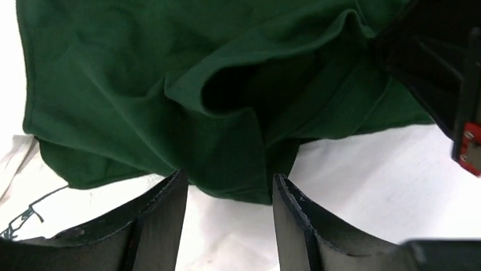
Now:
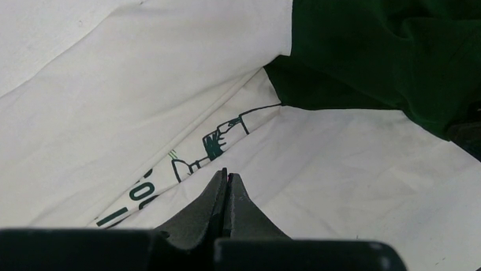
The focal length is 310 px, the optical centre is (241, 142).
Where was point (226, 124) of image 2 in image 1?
[19, 218]
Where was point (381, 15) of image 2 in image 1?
[127, 60]
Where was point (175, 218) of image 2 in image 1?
on the gripper
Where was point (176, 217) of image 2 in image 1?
on the gripper
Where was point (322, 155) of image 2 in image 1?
hidden
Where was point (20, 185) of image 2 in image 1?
out of view
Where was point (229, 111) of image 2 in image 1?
[17, 203]
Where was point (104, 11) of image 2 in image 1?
out of view
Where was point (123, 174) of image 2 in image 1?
out of view
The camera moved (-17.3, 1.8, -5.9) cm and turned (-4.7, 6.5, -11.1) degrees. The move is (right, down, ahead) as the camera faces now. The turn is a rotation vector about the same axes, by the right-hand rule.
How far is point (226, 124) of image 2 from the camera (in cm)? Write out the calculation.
In image 1: (19, 218)
Lens distortion: small
Without the rotation = (19, 218) rotated by (4.7, -6.5, 11.1) degrees = (-45, 147)
Disparity in x = -45 - 226 = -271 px
Pixels from centre = -45 - 241 = -286 px
Depth = (focal length × move right - pixels from centre × move ahead) / disparity = (310 × (-17.3) - (-286) × (-5.9)) / (-271) = (-5363 - 1687.4) / (-271) = -7050.4 / (-271) = 26.0 cm
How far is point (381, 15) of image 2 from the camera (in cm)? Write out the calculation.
In image 1: (127, 60)
Lens distortion: small
Without the rotation = (127, 60) rotated by (4.7, -6.5, 11.1) degrees = (104, 2)
Disparity in x = 104 - 381 = -277 px
Pixels from centre = 104 - 241 = -137 px
Depth = (focal length × move right - pixels from centre × move ahead) / disparity = (310 × (-17.3) - (-137) × (-5.9)) / (-277) = (-5363 - 808.3) / (-277) = -6171.3 / (-277) = 22.3 cm
